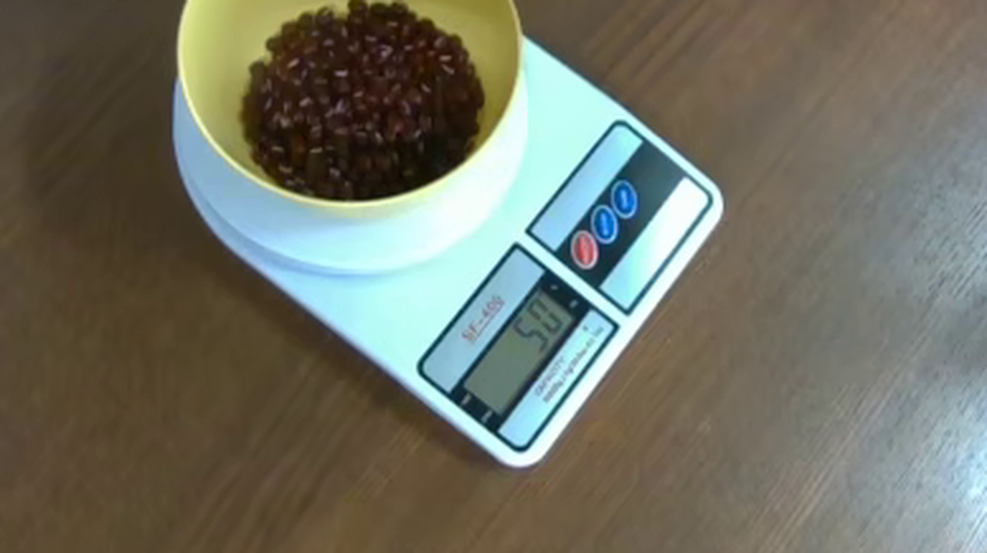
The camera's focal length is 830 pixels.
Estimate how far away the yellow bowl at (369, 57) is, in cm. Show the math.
Real size ≈ 12.0 cm
Opposite edges: (178, 57), (521, 57)
Size in pixels = 521 - 178 = 343 px
Depth = focal length · real size / size in pixels = 830 · 12.0 / 343 = 29.0 cm
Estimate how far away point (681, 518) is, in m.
0.34
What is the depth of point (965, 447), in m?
0.36
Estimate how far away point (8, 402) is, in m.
0.34
